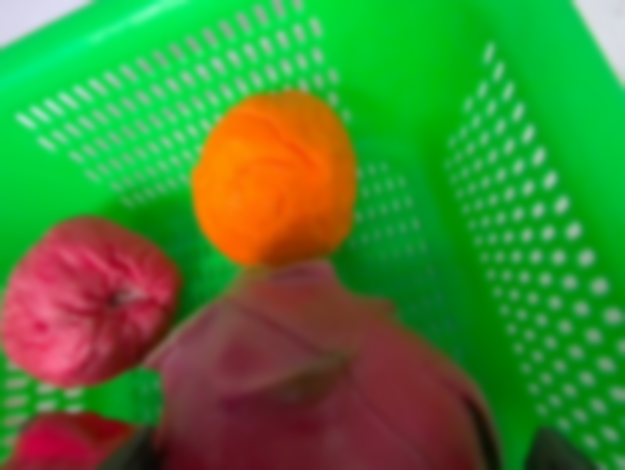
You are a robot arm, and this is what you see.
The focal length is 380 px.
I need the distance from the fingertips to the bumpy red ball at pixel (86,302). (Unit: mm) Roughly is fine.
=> approx. 123 mm
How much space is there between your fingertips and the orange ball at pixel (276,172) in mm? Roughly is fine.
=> approx. 86 mm
